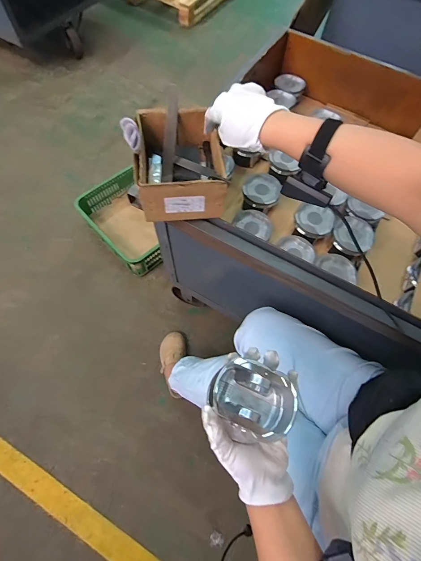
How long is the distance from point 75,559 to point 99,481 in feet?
0.657

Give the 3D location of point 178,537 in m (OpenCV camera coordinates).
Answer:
(-0.093, 0.738, 0.838)

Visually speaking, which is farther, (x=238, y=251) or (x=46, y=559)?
(x=46, y=559)

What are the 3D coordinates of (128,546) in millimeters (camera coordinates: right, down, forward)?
(-226, 739, 808)

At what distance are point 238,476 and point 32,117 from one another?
1941 millimetres

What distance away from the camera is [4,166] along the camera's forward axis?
1.456 m

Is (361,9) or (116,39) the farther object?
(116,39)

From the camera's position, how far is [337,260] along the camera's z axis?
2.059ft

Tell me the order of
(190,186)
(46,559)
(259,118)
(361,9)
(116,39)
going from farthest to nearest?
(116,39) > (361,9) > (46,559) > (190,186) > (259,118)

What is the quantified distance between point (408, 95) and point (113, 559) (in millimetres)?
1520

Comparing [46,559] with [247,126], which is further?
[46,559]

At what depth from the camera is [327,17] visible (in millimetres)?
1289

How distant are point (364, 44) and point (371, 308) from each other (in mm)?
1456

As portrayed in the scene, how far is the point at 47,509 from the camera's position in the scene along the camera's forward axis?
84.5cm

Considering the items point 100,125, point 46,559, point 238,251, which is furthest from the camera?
point 100,125

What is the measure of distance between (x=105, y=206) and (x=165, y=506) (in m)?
1.164

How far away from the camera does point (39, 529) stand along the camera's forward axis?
84.4 cm

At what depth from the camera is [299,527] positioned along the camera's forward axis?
32.4 cm

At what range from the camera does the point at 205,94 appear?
5.931 ft

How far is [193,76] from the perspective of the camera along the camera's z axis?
6.006ft

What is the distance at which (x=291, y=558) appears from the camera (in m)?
0.303

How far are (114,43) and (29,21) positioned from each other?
0.475 meters

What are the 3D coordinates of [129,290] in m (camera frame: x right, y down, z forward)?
(-0.323, 0.038, 1.164)
